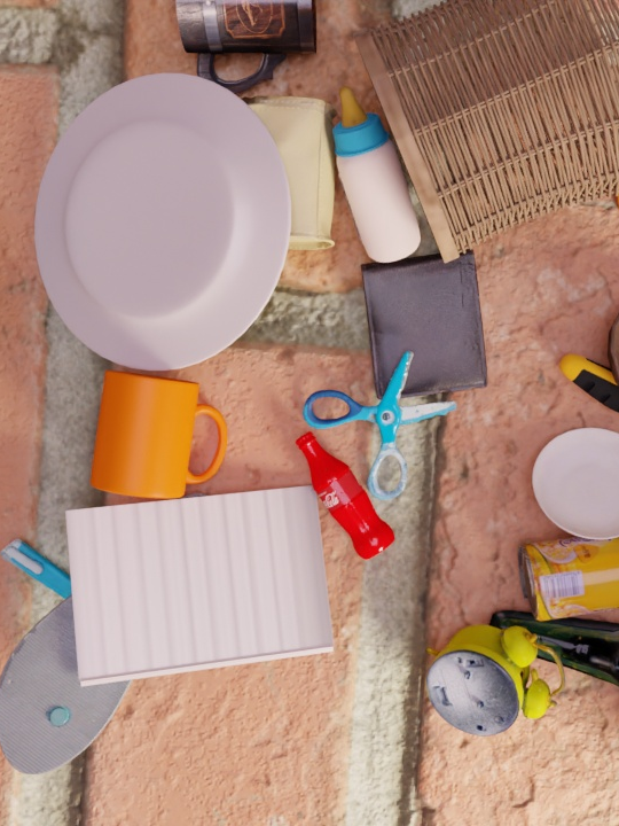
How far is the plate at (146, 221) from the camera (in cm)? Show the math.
Edge pixels: (161, 73), (161, 372)
Actual size ≈ 24.3 cm
Size in pixels = 372 - 73 = 299 px
Focal length ≈ 1050 px
Distance from the camera = focal length × actual size / size in pixels = 1050 × 24.3 / 299 = 85.3 cm
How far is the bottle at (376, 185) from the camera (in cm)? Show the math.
Edge pixels: (342, 87), (400, 261)
Actual size ≈ 14.9 cm
Size in pixels = √((400 - 342)² + (261 - 87)²) = 183 px
Distance from the camera = focal length × actual size / size in pixels = 1050 × 14.9 / 183 = 85.5 cm
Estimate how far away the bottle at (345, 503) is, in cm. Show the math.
Edge pixels: (301, 435), (382, 552)
Actual size ≈ 12.2 cm
Size in pixels = √((382 - 301)² + (552 - 435)²) = 142 px
Distance from the camera = focal length × actual size / size in pixels = 1050 × 12.2 / 142 = 90.2 cm
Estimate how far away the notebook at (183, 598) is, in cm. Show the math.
Edge pixels: (71, 601), (326, 572)
Actual size ≈ 21.5 cm
Size in pixels = √((326 - 71)² + (601 - 572)²) = 257 px
Distance from the camera = focal length × actual size / size in pixels = 1050 × 21.5 / 257 = 87.8 cm
